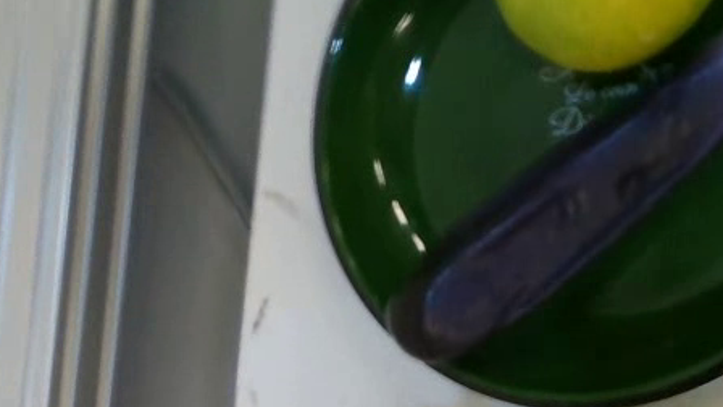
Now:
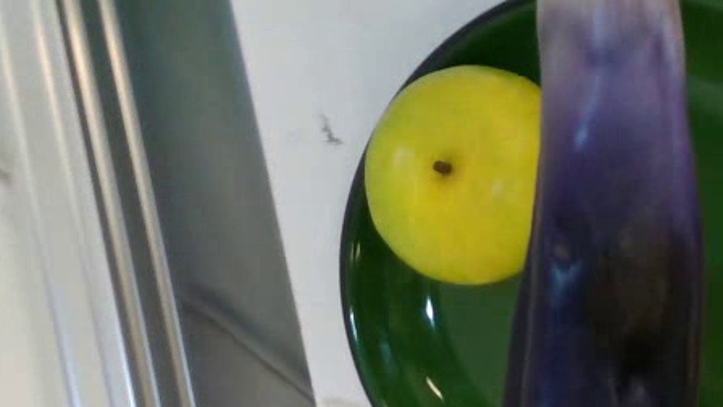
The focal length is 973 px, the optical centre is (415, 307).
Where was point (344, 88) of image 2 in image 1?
out of view
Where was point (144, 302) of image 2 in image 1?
[113, 53]
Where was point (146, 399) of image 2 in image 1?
[87, 149]
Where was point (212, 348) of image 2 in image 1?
[167, 135]
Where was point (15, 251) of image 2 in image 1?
out of view
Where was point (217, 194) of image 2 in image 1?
out of view
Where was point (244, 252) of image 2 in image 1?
[226, 54]
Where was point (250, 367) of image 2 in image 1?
[199, 171]
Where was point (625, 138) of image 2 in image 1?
out of view
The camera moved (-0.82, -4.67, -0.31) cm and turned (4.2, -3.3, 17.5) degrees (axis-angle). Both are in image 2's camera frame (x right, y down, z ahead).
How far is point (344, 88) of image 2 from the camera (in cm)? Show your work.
In image 1: out of view, so can't triangulate
Depth ~ 45.6 cm
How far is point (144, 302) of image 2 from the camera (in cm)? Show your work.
In image 1: (113, 53)
Lens distortion: small
Corrected for the turn = (113, 53) rotated by (-4.2, 3.3, -17.5) degrees = (127, 221)
Disparity in y = 221 - 302 = -81 px
Pixels from centre = 221 - 307 = -86 px
Depth = (focal length * move down - pixels from centre * move ahead) / disparity = (973 * (-4.67) - (-86) * (-0.31)) / (-81) = (-4543.91 - 26.66) / (-81) = -4570.57 / (-81) = 56.4 cm
